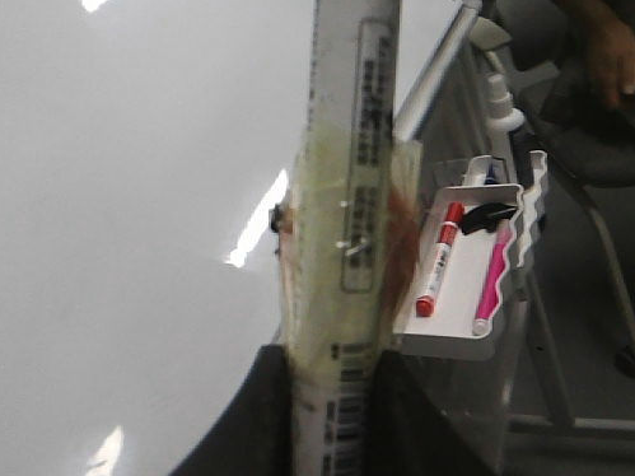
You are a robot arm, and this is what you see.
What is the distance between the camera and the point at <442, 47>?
I'd estimate 56.1cm.

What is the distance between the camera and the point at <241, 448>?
I'd estimate 8.1cm.

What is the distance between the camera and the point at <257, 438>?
I'd estimate 8.3cm.

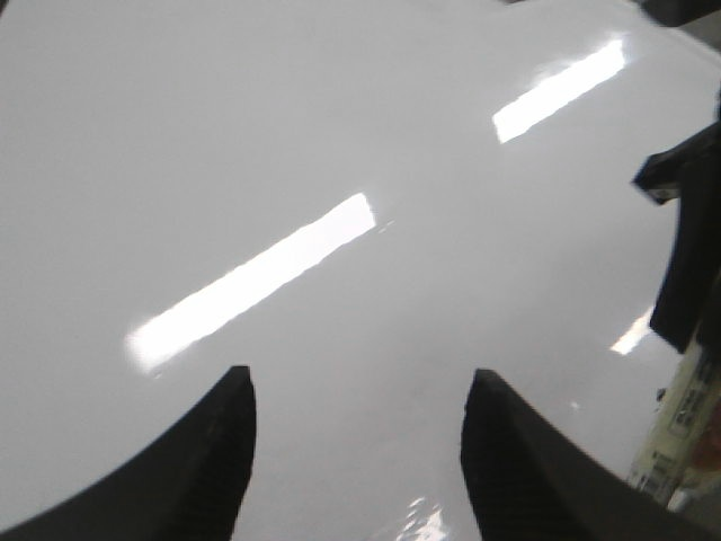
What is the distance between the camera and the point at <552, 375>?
I'd estimate 37.7cm.

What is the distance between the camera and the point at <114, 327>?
I'd estimate 36.1cm.

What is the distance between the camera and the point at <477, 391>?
I'd estimate 10.9cm.

